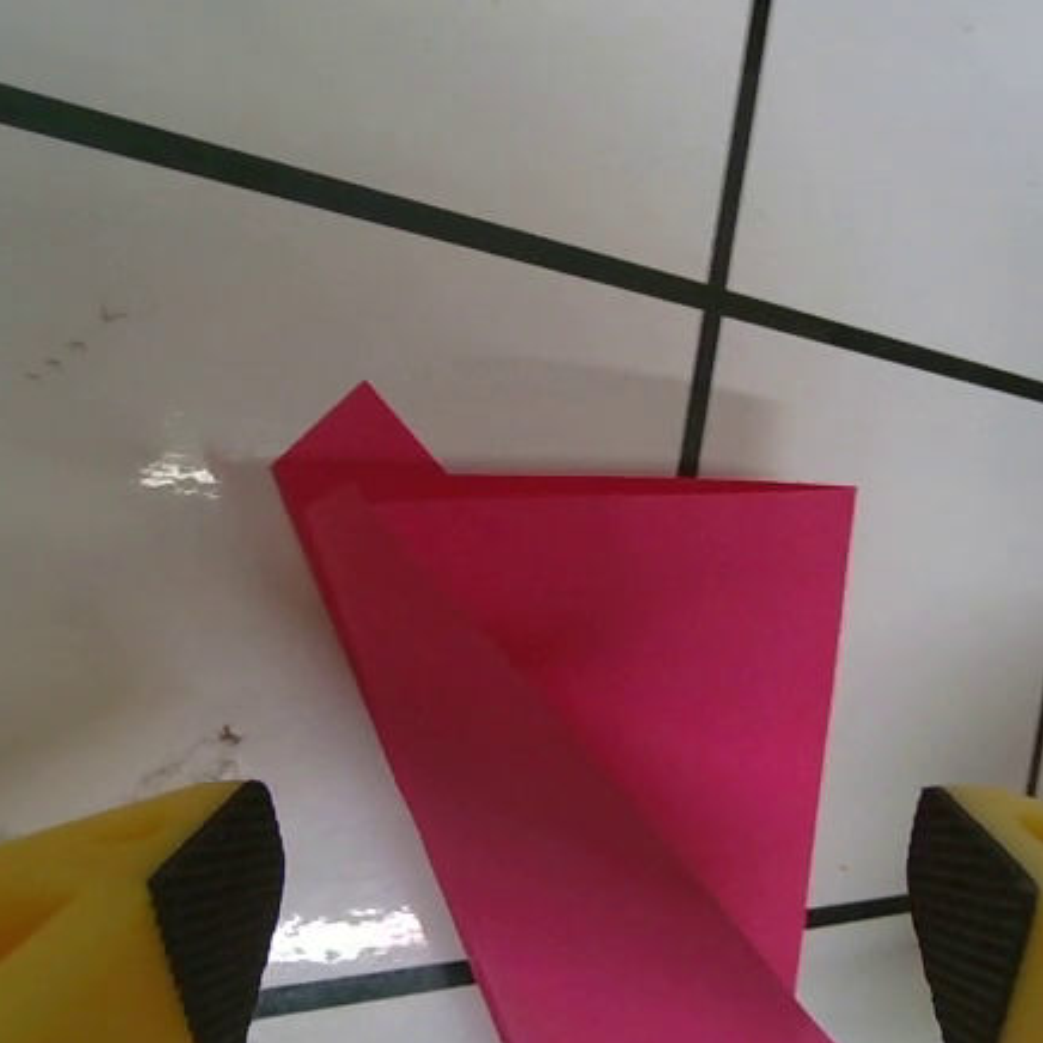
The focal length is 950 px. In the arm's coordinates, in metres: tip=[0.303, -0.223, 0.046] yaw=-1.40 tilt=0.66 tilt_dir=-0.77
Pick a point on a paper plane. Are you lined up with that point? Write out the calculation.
Paper plane: pixel (632, 644)
Spot straight below the gripper: (485, 746)
Offset right in the image ~ 0.025 m
Offset up in the image ~ 0.008 m
Image right, in the arm's axes = (cos(yaw), sin(yaw)) = (cos(-1.40), sin(-1.40)) = (0.170, -0.985)
Image up, in the arm's axes = (-sin(yaw), cos(yaw)) = (0.985, 0.170)
Move = offset right * image right + offset up * image up = 0.025 * (0.170, -0.985) + 0.008 * (0.985, 0.170) = (0.012, -0.023) m
Target = tip + move = (0.303, -0.223) + (0.012, -0.023) = (0.315, -0.246) m
Distance to move = sqrt(0.012**2 + (-0.023)**2) = 0.026 m
Lined up (within 0.02 m)? 0.026 >= 0.02, so no
